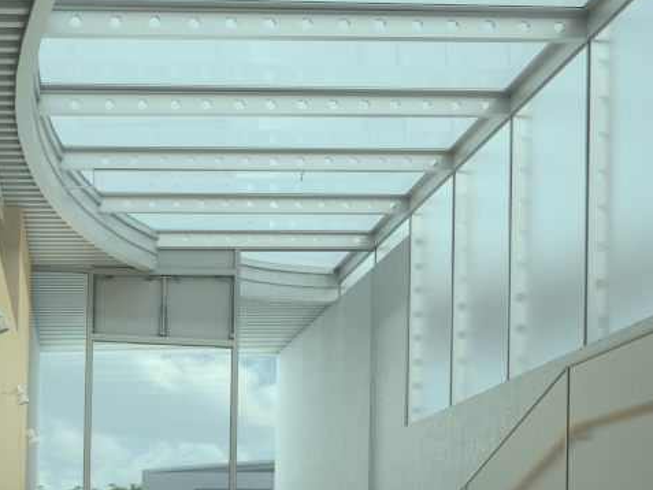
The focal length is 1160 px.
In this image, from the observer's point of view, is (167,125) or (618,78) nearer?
(618,78)

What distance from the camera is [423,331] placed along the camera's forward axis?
46.8ft

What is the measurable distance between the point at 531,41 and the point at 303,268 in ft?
22.3

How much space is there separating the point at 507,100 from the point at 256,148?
2721mm

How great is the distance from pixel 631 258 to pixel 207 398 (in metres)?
7.96

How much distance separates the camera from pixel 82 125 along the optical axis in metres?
12.2

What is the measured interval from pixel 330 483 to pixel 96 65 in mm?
7292

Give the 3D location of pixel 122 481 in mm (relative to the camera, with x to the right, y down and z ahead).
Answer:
(-2730, 3088, 15298)

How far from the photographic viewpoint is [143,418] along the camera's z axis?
51.1 feet

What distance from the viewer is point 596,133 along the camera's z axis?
33.1 ft

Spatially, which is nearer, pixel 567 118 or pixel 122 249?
pixel 567 118

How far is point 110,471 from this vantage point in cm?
1529

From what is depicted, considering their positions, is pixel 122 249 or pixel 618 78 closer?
pixel 618 78

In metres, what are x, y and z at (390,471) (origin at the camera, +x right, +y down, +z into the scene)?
(0.85, 2.88, 14.97)

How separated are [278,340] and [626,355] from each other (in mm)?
10961

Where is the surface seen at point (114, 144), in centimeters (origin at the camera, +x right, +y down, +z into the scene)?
(-224, -102, 1279)

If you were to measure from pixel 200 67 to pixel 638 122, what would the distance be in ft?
12.6

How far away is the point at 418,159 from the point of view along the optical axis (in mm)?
13647

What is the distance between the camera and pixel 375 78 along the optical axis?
1155 cm

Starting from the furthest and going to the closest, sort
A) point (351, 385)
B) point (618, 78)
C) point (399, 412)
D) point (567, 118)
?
point (351, 385) > point (399, 412) > point (567, 118) > point (618, 78)

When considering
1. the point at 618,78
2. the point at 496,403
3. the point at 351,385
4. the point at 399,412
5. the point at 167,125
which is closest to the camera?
the point at 618,78

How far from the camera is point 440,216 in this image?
554 inches

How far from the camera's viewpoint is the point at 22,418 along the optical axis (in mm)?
13743
